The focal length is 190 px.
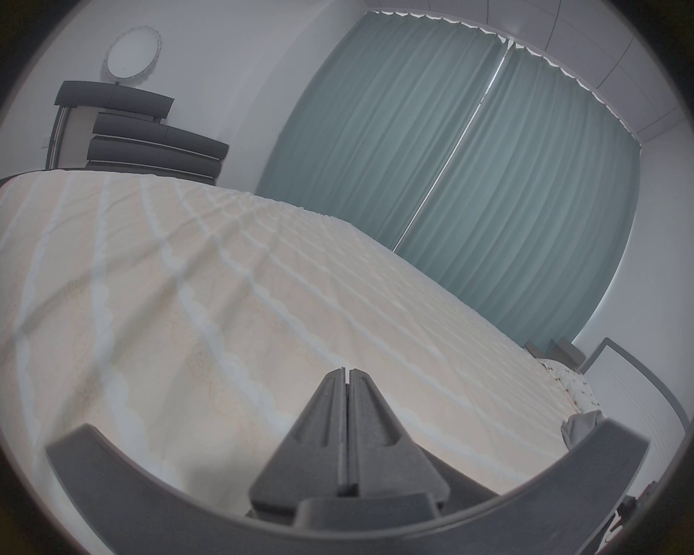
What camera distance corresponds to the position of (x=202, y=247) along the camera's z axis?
19.1 cm

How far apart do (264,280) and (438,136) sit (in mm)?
1582

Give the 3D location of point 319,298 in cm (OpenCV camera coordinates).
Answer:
(-3.5, 2.7, 24.2)

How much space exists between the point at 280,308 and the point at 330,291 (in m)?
0.098

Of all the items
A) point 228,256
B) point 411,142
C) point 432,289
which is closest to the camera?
point 228,256

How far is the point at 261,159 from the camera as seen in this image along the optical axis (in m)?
1.646

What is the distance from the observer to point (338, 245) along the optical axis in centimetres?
53.5

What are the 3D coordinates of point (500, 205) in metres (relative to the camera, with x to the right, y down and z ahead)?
(1.070, -0.500, 1.021)

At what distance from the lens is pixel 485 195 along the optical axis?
1.053 meters

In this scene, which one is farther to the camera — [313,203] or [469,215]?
[313,203]

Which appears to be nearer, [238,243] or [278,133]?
[238,243]

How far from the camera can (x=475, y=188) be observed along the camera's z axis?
107.5 cm

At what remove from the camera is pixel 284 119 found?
4.933 ft

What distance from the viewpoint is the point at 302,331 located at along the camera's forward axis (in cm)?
17.5

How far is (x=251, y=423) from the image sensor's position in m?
0.085

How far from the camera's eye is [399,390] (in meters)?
0.168

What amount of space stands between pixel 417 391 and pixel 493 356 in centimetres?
41.8

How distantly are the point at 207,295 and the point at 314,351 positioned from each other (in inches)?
4.29

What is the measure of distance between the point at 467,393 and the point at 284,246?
380 millimetres

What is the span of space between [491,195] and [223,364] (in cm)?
156.7

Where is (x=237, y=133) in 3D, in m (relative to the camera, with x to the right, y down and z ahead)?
(-0.979, -1.301, 1.280)

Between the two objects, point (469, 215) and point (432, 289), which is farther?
point (469, 215)

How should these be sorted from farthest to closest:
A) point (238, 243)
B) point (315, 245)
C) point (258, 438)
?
1. point (315, 245)
2. point (238, 243)
3. point (258, 438)
